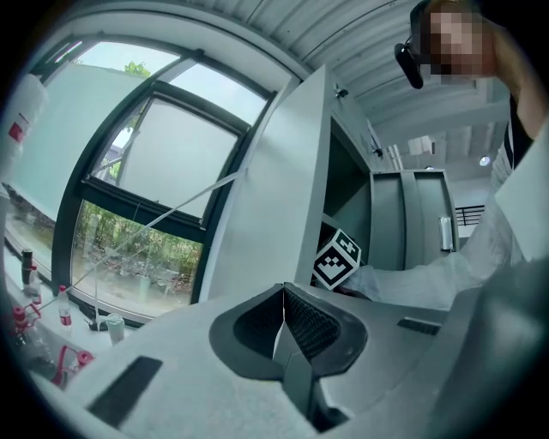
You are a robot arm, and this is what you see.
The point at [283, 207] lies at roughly 21.1 centimeters from the camera.
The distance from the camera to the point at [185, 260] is 65.7 centimeters.
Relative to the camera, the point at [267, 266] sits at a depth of 19.2 centimeters.
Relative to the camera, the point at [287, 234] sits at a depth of 17.8 centimeters.
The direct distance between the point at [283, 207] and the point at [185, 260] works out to 76.1 centimeters.
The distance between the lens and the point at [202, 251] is 66.0 centimeters.
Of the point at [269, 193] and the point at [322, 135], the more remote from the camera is the point at [269, 193].
